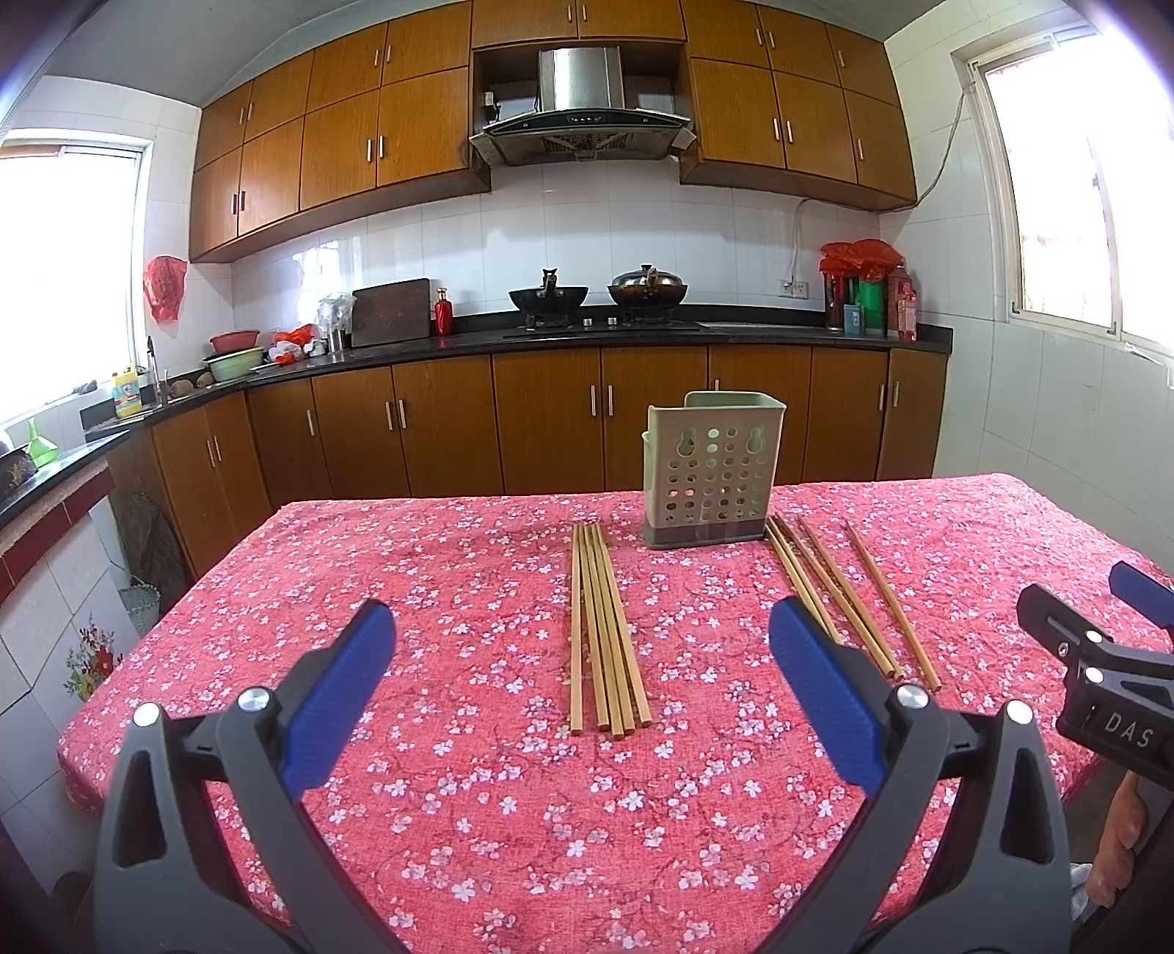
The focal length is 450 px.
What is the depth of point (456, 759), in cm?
21.4
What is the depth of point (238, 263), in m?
1.808
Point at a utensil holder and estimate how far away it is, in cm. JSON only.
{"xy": [714, 470], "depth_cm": 40.9}
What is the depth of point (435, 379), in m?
1.512
